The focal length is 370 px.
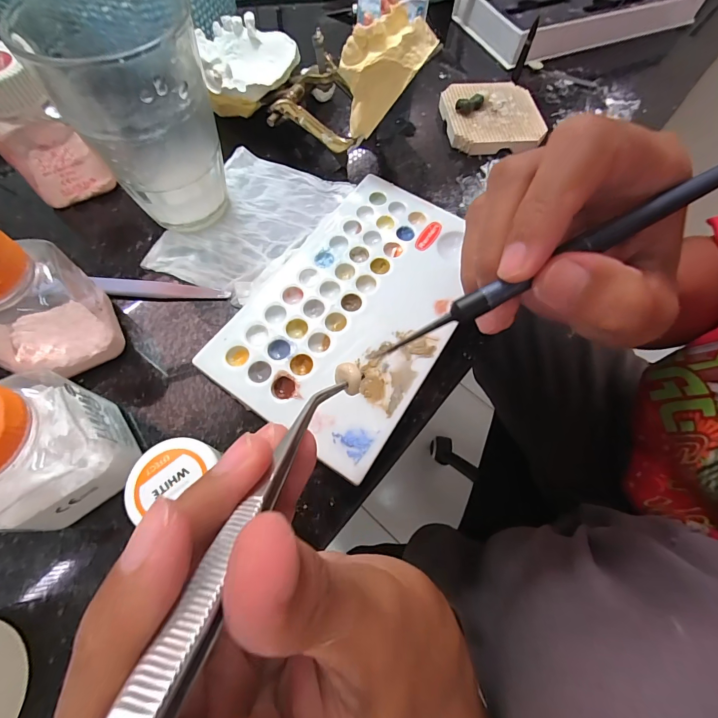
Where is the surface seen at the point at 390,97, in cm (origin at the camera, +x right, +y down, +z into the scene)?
(1.6, -13.8, 18.5)

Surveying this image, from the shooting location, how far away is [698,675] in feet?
0.35

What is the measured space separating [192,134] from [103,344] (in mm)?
105

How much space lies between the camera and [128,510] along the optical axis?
12.8cm

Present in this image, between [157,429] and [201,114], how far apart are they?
0.15 meters

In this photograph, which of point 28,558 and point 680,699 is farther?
point 28,558

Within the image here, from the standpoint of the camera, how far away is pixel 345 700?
9.2cm

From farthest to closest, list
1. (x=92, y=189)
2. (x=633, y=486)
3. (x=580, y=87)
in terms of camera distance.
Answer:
(x=633, y=486), (x=580, y=87), (x=92, y=189)

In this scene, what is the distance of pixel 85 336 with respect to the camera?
170 millimetres

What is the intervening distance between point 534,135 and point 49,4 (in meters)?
0.33

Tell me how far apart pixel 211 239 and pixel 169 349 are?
69 millimetres

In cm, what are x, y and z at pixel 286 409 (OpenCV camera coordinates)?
(-3.2, 2.2, 16.3)

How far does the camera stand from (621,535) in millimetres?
179

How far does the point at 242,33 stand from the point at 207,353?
22.2cm

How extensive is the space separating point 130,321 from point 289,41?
0.690 ft

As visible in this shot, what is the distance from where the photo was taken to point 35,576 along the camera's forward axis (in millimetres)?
143

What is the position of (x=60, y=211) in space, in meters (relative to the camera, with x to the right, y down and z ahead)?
(-0.181, -0.090, 0.214)

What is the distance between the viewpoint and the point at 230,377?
0.17 metres

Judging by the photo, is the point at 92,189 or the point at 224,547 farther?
the point at 92,189

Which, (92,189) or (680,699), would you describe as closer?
(680,699)

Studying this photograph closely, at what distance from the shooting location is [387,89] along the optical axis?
18.2 cm

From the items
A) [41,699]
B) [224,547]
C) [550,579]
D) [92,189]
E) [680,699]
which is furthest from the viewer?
[92,189]

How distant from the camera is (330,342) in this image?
0.18 metres
